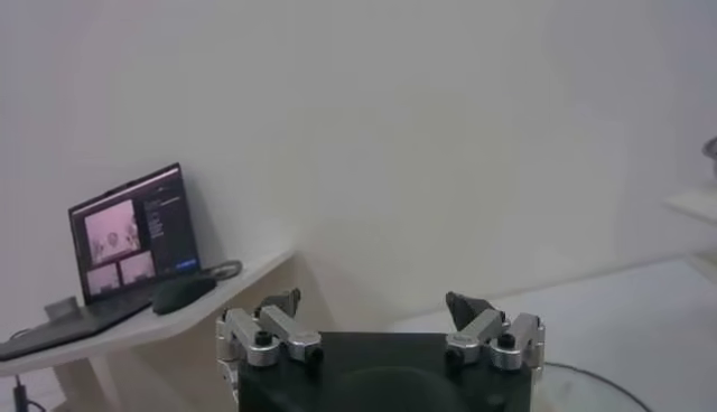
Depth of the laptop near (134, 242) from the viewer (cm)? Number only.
86.3

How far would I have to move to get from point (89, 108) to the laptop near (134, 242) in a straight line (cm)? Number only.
35.5

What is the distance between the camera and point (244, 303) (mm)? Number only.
865

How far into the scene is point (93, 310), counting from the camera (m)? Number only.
0.762

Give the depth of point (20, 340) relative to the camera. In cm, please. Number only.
68.7

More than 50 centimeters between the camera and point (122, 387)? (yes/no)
Yes

